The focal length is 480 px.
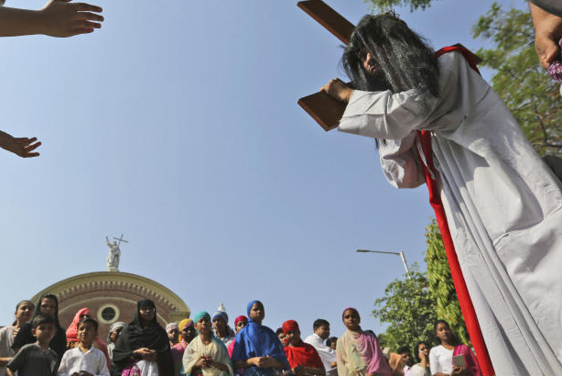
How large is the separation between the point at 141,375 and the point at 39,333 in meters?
1.20

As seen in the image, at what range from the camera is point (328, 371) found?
22.7 ft

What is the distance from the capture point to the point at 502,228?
186cm

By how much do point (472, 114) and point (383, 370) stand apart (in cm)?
479

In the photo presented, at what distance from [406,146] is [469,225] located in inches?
19.4

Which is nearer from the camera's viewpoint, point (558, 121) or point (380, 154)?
point (380, 154)

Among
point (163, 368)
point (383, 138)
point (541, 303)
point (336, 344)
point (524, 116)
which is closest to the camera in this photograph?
point (541, 303)

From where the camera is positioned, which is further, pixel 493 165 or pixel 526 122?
pixel 526 122

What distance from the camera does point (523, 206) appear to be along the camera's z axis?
6.00 ft

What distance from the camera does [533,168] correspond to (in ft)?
6.23

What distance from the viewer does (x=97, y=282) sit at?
2977 centimetres

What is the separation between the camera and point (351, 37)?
8.26 feet

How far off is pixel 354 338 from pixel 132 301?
26.3 metres

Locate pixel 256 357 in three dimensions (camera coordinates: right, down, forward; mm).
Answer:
(-298, 2027, 5625)

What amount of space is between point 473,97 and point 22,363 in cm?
443

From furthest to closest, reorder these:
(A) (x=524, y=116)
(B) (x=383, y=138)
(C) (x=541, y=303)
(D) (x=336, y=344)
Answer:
(A) (x=524, y=116)
(D) (x=336, y=344)
(B) (x=383, y=138)
(C) (x=541, y=303)

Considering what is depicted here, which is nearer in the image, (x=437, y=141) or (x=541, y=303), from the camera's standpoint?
(x=541, y=303)

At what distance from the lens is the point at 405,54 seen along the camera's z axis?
2236mm

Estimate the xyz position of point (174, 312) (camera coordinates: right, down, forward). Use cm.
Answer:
(-672, 781, 2906)

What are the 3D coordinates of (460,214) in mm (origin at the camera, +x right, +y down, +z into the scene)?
(735, 114, 2102)

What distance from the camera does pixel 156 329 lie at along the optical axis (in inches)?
221

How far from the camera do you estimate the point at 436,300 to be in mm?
12917

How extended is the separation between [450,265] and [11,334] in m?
4.80
